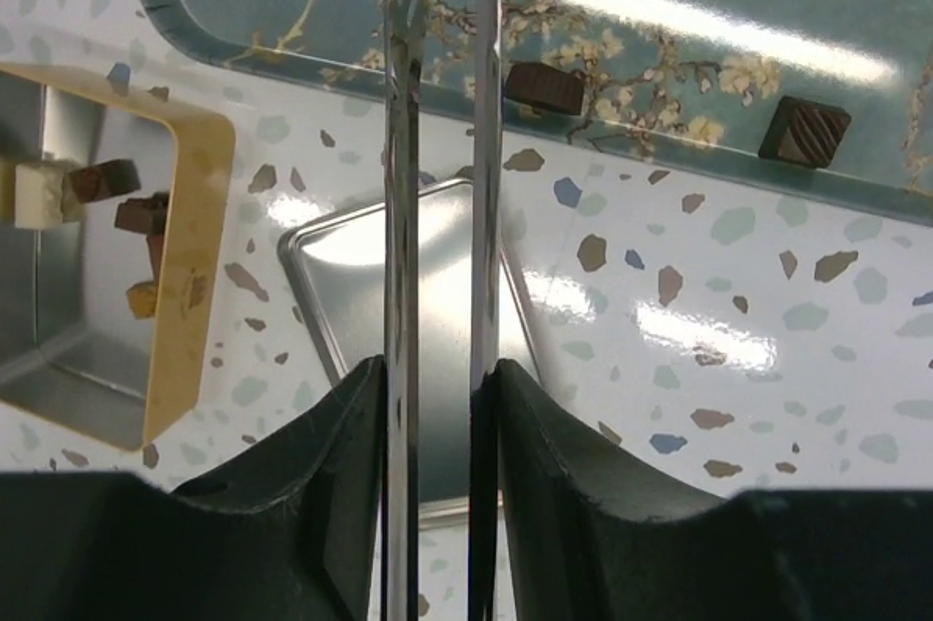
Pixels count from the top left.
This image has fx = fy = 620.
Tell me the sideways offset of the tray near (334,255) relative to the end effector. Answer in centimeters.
Lining my fingers up with the tray near (334,255) takes a sideways move of 5.9 cm left.
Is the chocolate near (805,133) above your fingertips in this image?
Yes.
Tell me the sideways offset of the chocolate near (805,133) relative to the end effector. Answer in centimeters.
Lining my fingers up with the chocolate near (805,133) takes a sideways move of 15.0 cm right.
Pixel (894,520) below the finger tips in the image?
Yes.
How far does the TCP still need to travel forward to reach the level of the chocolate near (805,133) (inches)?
For the fingertips to be even with the chocolate near (805,133), the arm must advance 5.2 in.
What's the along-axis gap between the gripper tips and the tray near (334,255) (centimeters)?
Counting only the direction the gripper points, the tray near (334,255) is ahead of the jaw tips by 14.9 cm.
